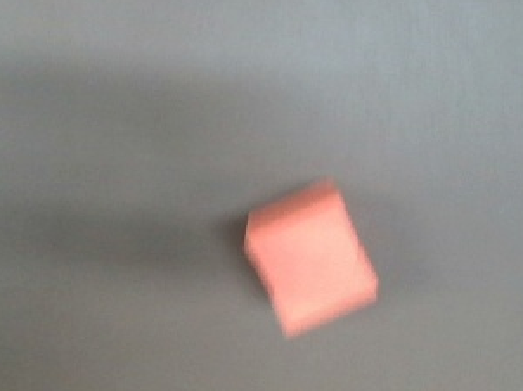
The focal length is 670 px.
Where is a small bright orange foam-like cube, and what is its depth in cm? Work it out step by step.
Position in the image: (305, 251)
Edges: (261, 279), (357, 237)
Span in the image = sqrt((357 - 261)^2 + (279 - 237)^2) = 105 px
True span ≈ 6.1 cm
Depth = focal length * true span / span in the image = 670 * 6.1 / 105 = 38.9 cm
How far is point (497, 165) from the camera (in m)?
0.420
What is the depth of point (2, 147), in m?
0.420
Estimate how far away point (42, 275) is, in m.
0.439
